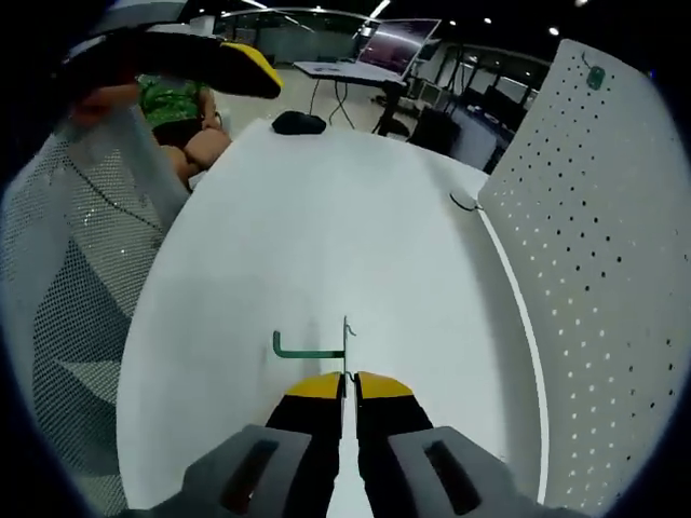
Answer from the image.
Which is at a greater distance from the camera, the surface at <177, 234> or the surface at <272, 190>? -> surface at <272, 190>
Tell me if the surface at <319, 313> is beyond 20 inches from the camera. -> No.
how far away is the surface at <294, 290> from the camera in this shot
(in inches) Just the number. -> 7.2
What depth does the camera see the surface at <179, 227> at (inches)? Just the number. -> 7.5
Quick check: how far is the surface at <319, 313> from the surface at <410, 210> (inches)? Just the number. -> 7.3
